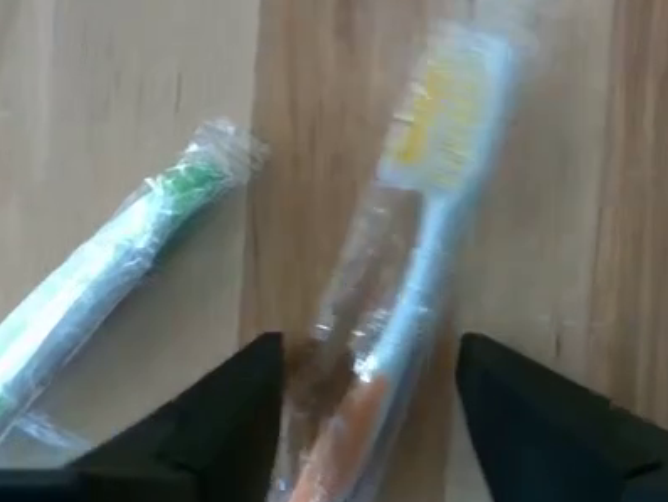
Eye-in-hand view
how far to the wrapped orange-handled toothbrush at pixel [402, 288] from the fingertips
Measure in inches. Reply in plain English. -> 0.8 in, roughly.
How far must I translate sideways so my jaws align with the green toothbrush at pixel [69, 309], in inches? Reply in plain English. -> Maybe 2.2 in left.
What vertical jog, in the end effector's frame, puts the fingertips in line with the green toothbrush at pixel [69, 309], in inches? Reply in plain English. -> Approximately 0.6 in up.
